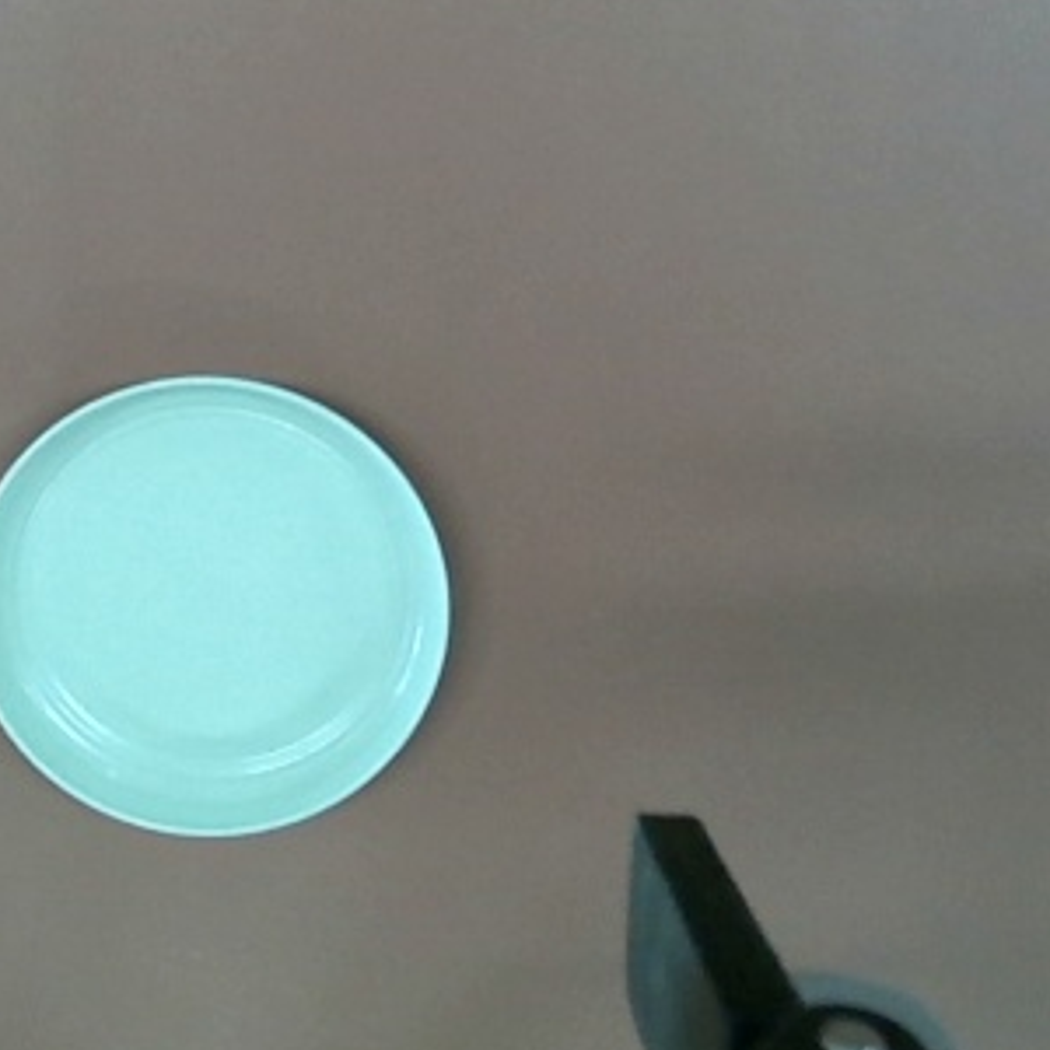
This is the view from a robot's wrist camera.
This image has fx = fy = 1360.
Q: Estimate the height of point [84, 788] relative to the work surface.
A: about 1.9 centimetres
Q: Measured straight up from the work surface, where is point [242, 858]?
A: about 0.0 centimetres
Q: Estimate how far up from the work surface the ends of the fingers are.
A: about 40.1 centimetres
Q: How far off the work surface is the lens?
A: about 55.3 centimetres
